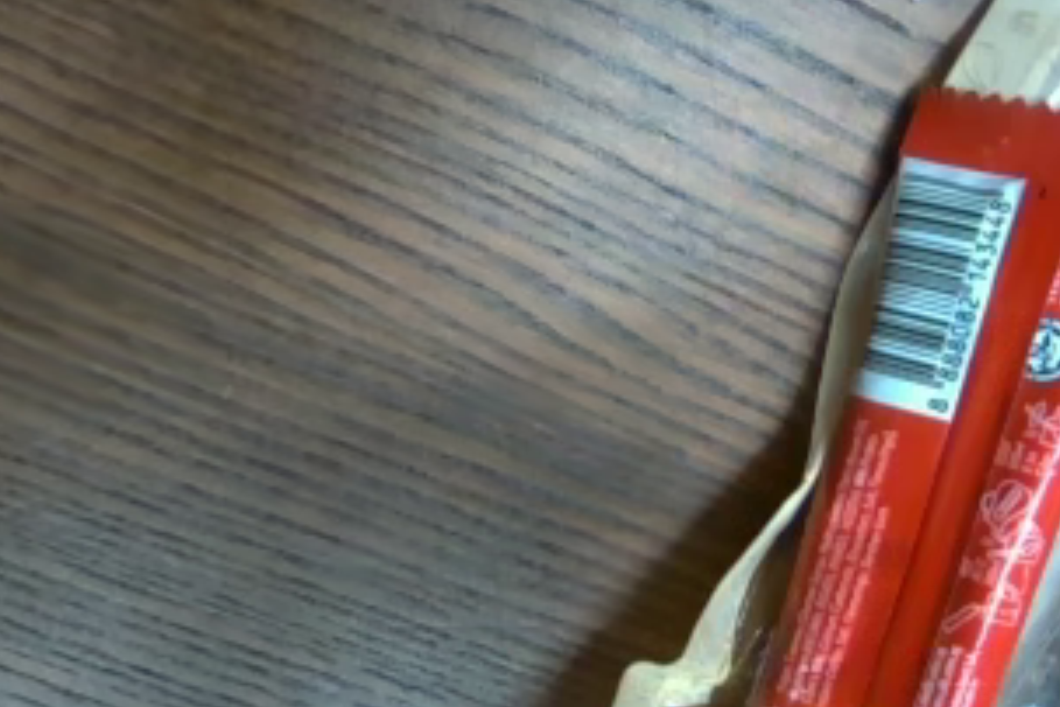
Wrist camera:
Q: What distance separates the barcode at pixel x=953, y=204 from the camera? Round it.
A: ~15cm
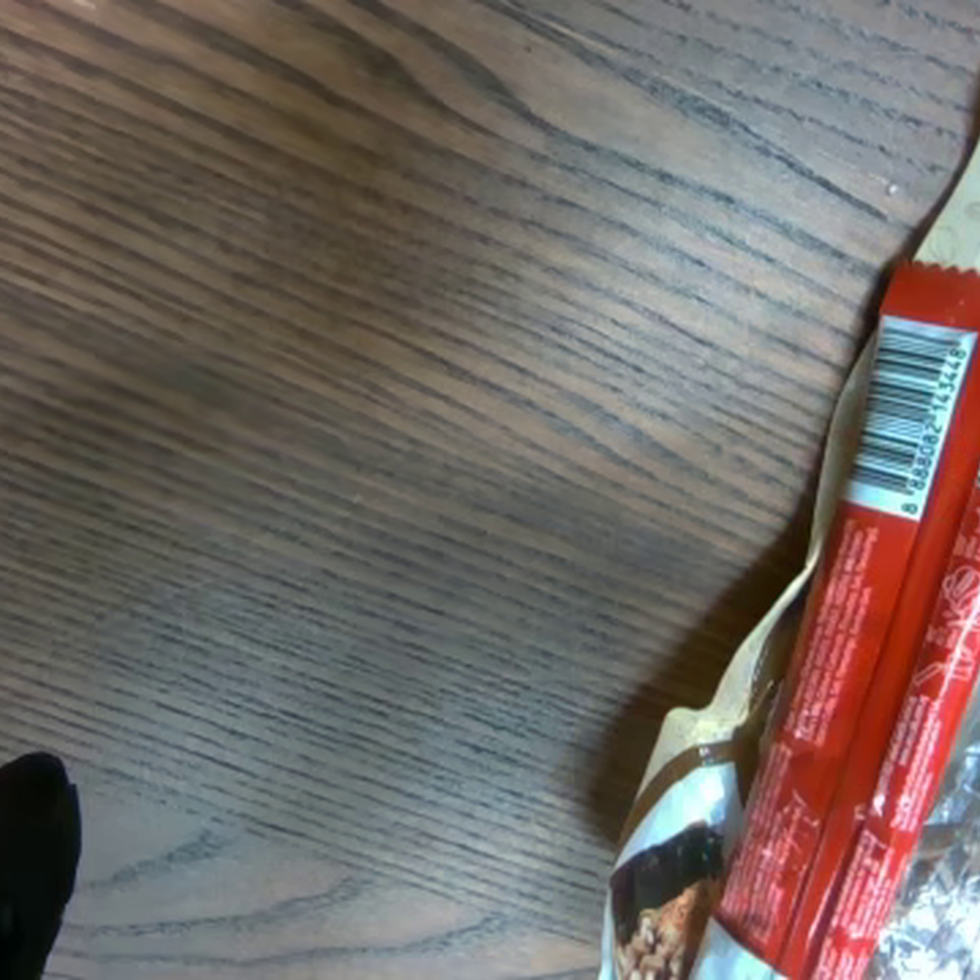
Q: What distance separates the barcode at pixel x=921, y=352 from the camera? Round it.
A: ~15cm
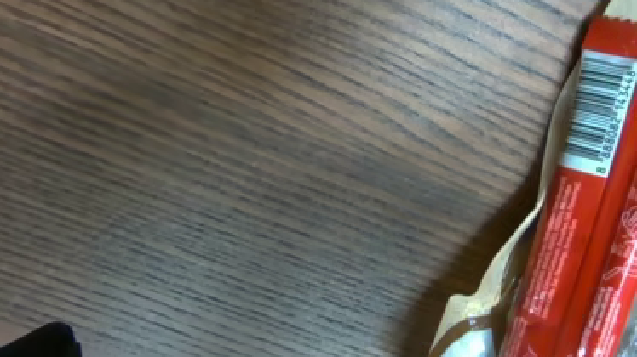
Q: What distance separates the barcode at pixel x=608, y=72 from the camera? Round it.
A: ~15cm
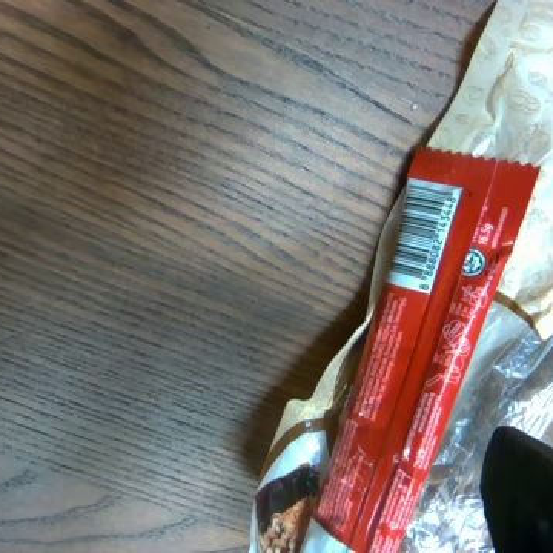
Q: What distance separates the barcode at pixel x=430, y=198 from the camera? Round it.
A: ~15cm
